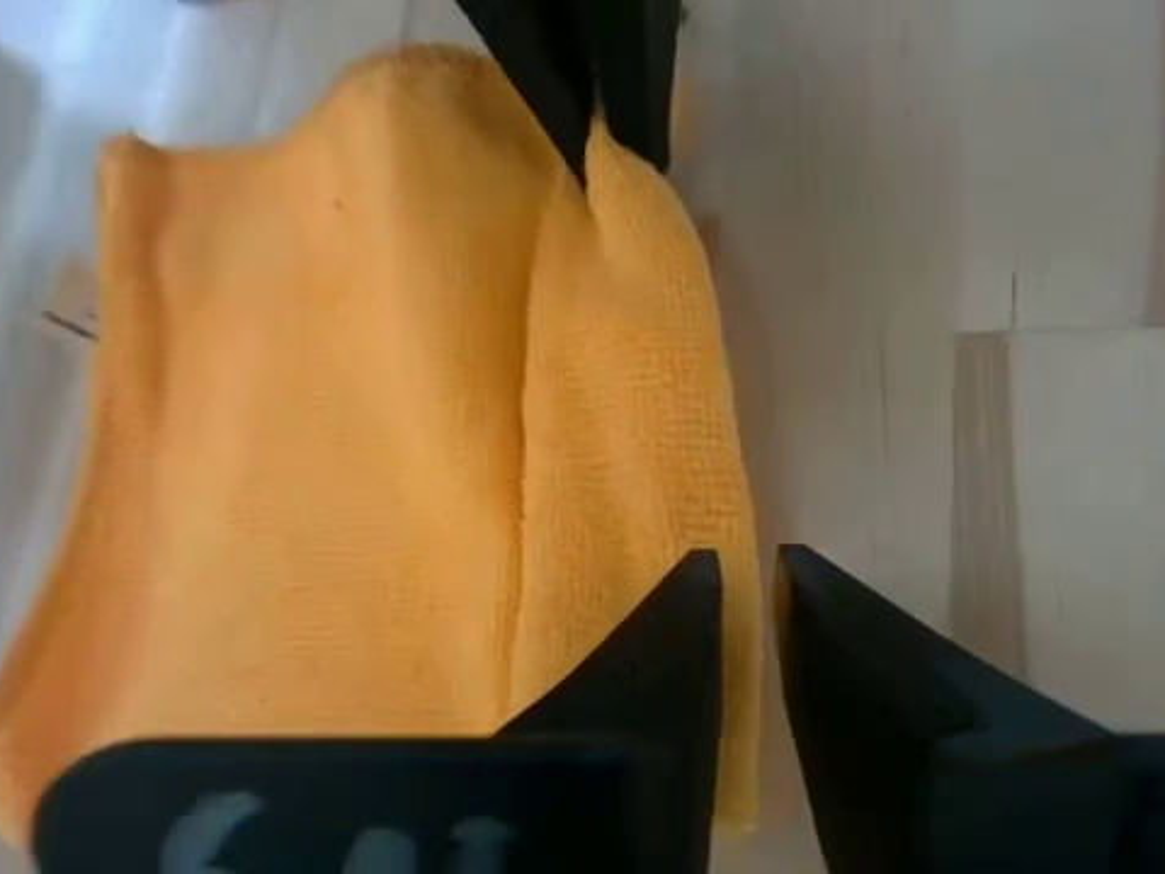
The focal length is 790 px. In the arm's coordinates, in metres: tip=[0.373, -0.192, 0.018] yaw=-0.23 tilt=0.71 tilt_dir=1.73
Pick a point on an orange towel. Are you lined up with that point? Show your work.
Orange towel: at (411, 462)
Where the gripper would land, going straight down: (794, 611)
Offset right in the picture ≈ -0.066 m
Offset up in the picture ≈ 0.027 m
Picture right, in the arm's axes = (cos(yaw), sin(yaw)) = (cos(-0.23), sin(-0.23)) = (0.974, -0.228)
Picture up, in the arm's axes = (-sin(yaw), cos(yaw)) = (0.228, 0.974)
Move = offset right × picture right + offset up × picture up = -0.066 × (0.974, -0.228) + 0.027 × (0.228, 0.974) = (-0.058, 0.041) m
Target = tip + move = (0.373, -0.192) + (-0.058, 0.041) = (0.315, -0.151) m
Length of the move = √((-0.058)² + 0.041²) = 0.071 m
Lined up (within 0.02 m)? 0.071 ≥ 0.02, so no
